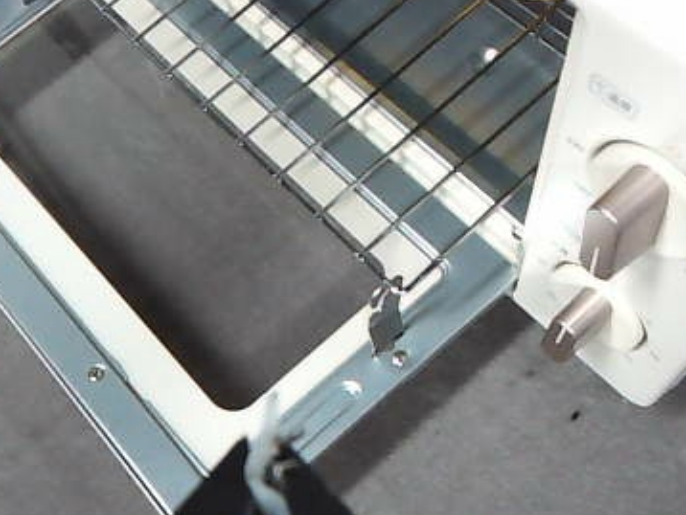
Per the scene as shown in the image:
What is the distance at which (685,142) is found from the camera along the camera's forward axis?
0.20 meters

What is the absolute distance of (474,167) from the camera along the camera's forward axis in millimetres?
393

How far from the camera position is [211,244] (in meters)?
0.41

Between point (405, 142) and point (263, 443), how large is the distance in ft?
0.92

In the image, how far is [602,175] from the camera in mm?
234

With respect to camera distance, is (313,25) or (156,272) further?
(313,25)

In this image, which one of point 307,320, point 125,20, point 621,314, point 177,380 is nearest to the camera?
point 621,314

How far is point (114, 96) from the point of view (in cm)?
44.3

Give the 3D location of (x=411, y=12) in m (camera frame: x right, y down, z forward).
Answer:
(0.032, -0.119, 0.430)

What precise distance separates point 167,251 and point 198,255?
0.60 inches

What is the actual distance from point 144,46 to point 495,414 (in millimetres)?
257

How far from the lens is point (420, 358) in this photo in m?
0.36

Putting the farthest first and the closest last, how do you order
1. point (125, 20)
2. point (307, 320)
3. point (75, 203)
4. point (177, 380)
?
1. point (125, 20)
2. point (75, 203)
3. point (307, 320)
4. point (177, 380)

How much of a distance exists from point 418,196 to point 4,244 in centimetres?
18.5

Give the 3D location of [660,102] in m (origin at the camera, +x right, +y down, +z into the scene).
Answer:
(0.069, -0.034, 0.199)

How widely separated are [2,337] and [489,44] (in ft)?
0.88

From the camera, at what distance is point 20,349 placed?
392 mm

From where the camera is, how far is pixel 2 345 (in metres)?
0.39

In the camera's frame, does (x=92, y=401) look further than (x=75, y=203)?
No

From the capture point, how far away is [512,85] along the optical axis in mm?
412

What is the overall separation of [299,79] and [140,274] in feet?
0.40

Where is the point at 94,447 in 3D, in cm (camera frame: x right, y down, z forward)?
(-10.9, 8.4, 37.0)

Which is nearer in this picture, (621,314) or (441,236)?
(621,314)
